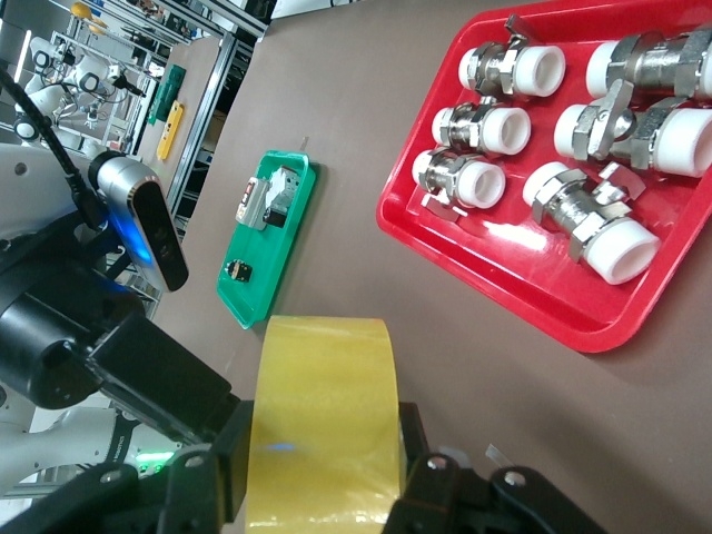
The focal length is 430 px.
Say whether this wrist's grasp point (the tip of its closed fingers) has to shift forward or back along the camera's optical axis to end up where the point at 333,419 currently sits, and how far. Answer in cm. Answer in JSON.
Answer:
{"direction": "back", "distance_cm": 2.5}

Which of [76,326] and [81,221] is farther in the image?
[81,221]

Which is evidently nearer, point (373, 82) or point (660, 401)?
point (660, 401)

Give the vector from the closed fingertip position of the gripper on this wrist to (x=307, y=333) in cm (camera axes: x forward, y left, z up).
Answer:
(0.0, 0.9, 3.5)

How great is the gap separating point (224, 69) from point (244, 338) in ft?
5.369

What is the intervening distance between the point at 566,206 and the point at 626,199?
0.125 feet

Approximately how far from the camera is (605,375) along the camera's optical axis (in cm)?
30.3

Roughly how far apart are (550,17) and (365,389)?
400mm

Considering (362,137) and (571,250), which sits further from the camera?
(362,137)

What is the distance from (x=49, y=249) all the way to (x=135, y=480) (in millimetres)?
199

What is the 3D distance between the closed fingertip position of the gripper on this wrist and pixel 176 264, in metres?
0.180

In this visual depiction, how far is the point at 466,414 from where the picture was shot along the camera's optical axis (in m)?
0.388

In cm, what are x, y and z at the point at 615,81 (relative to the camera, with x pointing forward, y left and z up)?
(29.1, -17.6, 12.8)

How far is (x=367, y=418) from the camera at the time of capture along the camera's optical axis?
139 millimetres

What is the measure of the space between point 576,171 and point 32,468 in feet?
3.325

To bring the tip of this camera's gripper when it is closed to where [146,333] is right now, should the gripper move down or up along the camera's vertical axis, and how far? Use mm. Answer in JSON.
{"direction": "up", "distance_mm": 24}

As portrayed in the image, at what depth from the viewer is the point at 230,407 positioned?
255 mm

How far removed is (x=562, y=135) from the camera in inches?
12.96

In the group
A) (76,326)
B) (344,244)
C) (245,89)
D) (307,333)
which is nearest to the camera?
(307,333)

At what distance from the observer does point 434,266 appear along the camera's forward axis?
470 mm

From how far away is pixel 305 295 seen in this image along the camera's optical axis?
68.9 centimetres

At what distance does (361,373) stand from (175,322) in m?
1.292

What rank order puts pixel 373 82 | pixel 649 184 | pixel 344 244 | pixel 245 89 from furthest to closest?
1. pixel 245 89
2. pixel 373 82
3. pixel 344 244
4. pixel 649 184

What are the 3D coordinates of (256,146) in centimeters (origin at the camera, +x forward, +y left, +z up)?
(110.0, 26.2, 31.4)

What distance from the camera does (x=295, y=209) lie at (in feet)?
2.482

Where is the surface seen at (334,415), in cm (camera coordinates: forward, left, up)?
(13.9, 0.8, -4.8)

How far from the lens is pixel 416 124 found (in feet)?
1.670
